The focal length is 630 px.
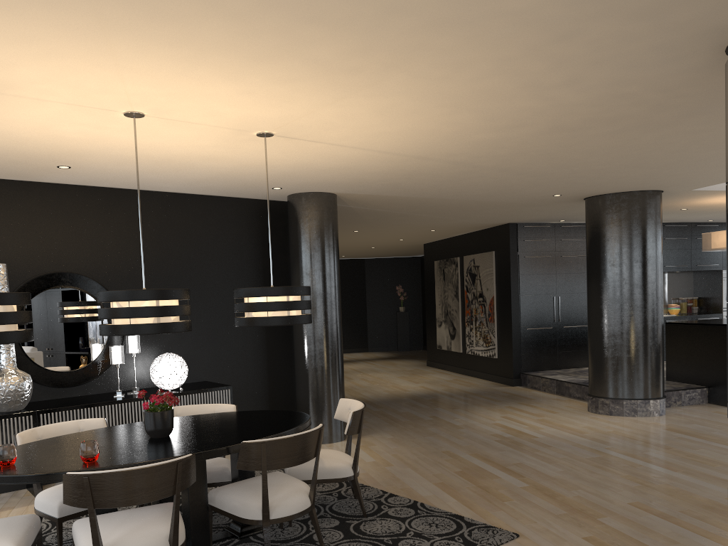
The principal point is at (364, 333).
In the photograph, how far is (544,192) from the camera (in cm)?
736

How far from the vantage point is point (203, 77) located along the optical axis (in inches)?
126

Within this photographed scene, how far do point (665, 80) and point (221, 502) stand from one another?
11.6 ft

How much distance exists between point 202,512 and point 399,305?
48.7 ft

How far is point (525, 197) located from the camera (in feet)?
25.2

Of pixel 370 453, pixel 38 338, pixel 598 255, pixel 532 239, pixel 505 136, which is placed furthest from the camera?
pixel 532 239

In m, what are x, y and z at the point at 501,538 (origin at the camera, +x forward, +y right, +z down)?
(3.99, 0.87, 1.31)

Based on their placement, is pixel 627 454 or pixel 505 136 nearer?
pixel 505 136

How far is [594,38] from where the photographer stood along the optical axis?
290 centimetres

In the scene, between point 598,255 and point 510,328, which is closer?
point 598,255

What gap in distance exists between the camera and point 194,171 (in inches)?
215

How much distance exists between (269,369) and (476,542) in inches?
149

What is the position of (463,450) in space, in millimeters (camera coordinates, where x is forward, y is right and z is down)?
(6362, 1013, 1188)

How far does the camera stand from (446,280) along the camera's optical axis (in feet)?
42.1

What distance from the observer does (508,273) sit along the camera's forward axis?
1051 cm

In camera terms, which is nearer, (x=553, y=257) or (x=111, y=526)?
(x=111, y=526)

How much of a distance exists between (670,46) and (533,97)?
85cm

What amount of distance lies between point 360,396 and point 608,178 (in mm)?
5130

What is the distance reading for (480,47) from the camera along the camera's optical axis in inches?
117

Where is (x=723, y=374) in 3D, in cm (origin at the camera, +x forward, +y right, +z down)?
(812, 465, 53)

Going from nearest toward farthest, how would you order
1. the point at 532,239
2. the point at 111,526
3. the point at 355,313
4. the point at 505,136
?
the point at 111,526 → the point at 505,136 → the point at 532,239 → the point at 355,313

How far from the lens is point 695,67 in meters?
3.34

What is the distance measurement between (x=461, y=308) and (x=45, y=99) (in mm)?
9627
